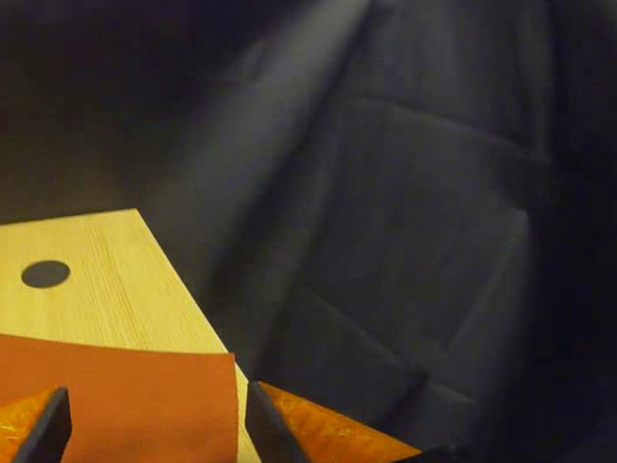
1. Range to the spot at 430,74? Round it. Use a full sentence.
The spot at 430,74 appears at a camera distance of 49 cm.
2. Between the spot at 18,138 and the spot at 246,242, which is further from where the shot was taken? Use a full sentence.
Looking at the spot at 246,242 and the spot at 18,138, the one further back is the spot at 246,242.
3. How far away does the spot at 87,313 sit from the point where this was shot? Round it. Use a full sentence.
The depth of the spot at 87,313 is 30 cm.
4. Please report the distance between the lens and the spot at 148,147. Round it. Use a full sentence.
The range from the camera to the spot at 148,147 is 46 cm.
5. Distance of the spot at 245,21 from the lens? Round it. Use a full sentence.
The camera is separated from the spot at 245,21 by 43 cm.
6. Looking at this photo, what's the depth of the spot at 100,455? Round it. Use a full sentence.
The range from the camera to the spot at 100,455 is 17 cm.
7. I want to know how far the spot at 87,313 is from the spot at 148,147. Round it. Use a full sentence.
The distance from the spot at 87,313 to the spot at 148,147 is 27 cm.
